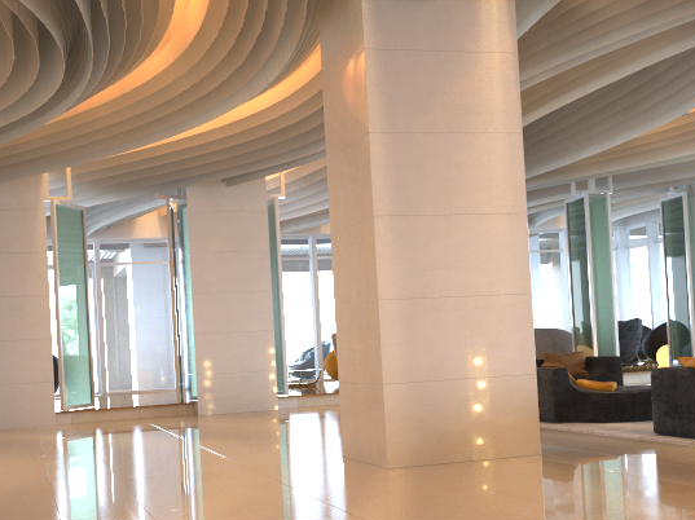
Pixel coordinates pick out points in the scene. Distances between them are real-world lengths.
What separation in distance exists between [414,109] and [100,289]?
673 inches

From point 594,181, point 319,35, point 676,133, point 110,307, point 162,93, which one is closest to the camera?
point 319,35

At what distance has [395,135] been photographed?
28.4ft

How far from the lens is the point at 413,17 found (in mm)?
8767

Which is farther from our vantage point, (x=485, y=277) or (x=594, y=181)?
(x=594, y=181)

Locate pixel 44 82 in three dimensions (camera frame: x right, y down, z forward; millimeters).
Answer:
(-2980, -1746, 11591)

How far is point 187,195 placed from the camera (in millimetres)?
17852

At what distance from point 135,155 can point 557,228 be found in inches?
517

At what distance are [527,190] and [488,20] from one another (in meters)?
11.5

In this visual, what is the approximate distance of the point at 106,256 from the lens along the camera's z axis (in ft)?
82.1

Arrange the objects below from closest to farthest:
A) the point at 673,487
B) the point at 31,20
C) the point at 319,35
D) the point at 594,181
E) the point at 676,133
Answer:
the point at 673,487 → the point at 31,20 → the point at 319,35 → the point at 676,133 → the point at 594,181

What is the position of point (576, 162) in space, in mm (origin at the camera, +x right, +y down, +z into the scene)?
(3731, -1587, 18642)

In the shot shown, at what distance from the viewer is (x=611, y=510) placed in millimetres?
5780

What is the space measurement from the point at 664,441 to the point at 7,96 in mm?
7416

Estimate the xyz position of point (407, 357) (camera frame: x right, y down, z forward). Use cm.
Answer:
(44, 73, 852)

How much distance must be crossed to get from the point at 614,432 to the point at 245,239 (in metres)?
9.04

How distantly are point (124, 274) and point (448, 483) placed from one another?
1861 cm

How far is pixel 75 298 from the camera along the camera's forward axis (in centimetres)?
1808

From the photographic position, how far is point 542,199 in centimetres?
2224

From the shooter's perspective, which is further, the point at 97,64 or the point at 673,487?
the point at 97,64

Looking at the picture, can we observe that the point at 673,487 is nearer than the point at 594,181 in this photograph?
Yes

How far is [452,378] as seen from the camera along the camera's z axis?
860cm

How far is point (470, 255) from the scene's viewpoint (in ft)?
28.6
